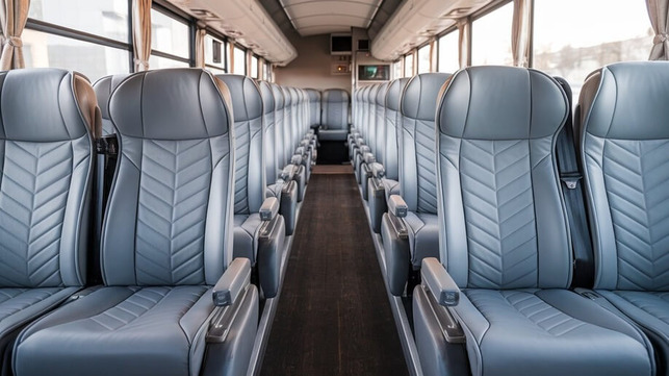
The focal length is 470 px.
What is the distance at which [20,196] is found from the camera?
194cm

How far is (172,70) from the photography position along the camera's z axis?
6.51 feet

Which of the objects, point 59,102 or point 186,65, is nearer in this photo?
point 59,102

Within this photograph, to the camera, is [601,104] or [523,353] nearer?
[523,353]

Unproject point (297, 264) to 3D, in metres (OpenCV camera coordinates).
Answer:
(-0.31, 0.63, 3.89)

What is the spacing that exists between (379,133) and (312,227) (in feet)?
3.94

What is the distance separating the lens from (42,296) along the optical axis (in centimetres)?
188

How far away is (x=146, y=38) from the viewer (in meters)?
5.03

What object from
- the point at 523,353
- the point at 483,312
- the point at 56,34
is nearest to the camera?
the point at 523,353

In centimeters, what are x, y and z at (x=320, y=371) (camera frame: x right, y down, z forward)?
(-7, 91, 236)

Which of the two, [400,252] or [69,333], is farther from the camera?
[400,252]

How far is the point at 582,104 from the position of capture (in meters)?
1.99

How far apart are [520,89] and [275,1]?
9.11 m

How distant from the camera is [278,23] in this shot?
39.8ft

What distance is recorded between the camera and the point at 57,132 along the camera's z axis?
193 cm

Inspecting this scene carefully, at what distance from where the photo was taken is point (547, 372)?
4.61ft

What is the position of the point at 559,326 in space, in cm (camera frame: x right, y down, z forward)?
(75, 46, 158)

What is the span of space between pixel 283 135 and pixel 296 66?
11607 mm

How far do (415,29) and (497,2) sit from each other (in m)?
2.13

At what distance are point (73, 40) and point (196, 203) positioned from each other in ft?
9.56

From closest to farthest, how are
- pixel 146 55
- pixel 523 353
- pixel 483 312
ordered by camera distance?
pixel 523 353 < pixel 483 312 < pixel 146 55

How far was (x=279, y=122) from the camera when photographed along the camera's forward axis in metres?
4.51

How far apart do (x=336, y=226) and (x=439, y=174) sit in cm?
312
